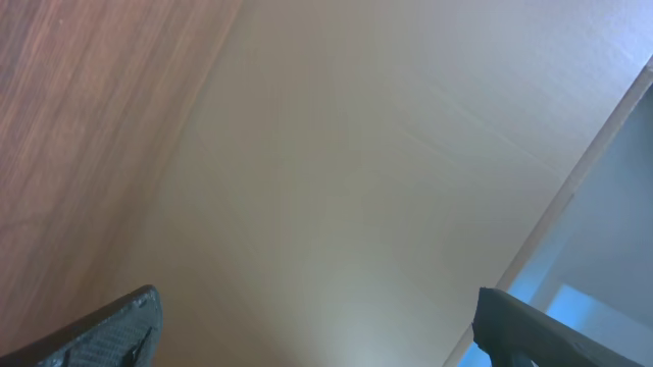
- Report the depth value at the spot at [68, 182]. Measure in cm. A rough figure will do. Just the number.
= 31
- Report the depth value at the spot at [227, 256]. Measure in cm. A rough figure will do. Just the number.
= 64
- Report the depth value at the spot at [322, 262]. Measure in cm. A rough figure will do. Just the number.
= 66
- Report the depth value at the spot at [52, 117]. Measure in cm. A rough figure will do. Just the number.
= 24
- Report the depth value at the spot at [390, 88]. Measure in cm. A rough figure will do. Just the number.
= 61
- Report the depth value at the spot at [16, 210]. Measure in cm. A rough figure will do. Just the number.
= 26
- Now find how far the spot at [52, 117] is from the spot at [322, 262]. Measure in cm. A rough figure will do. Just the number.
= 51
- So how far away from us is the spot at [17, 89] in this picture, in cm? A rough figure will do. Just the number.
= 20
